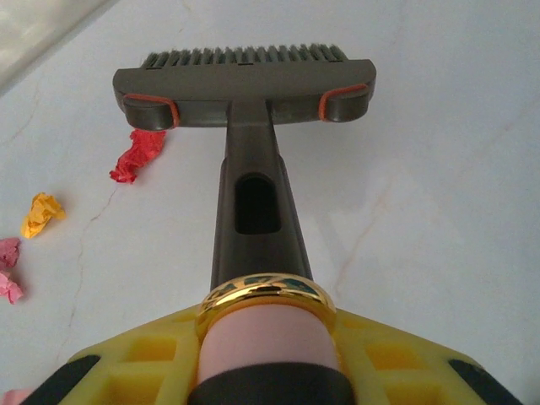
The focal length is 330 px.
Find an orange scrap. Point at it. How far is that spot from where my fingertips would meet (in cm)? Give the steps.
Where the fingertips would meet: at (273, 321), depth ≈ 9.4 cm
Orange scrap: at (41, 213), depth ≈ 33.3 cm
Forward = object depth − fingertip depth = 33.3 − 9.4 = 23.9 cm
Right of the fingertips ≈ -23.1 cm
Down from the fingertips ≈ -2.2 cm
Total distance = √(forward² + right² + down²) = √(23.9² + (-23.1)² + (-2.2)²) = 33.3 cm
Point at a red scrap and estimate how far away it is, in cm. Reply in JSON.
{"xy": [139, 152], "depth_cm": 32.9}
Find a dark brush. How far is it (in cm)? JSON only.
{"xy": [245, 80], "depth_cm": 17.2}
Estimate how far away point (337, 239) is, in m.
0.274
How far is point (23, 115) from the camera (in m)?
0.406
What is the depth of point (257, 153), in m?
0.110
